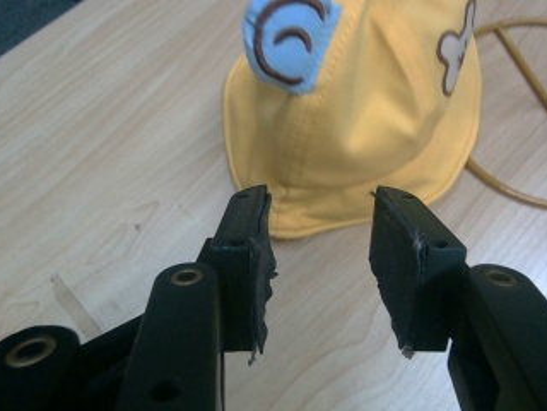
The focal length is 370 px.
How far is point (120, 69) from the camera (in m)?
0.30
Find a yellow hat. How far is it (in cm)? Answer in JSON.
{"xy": [354, 86], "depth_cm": 18.0}
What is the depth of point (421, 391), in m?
0.22
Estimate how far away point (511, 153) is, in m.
0.26
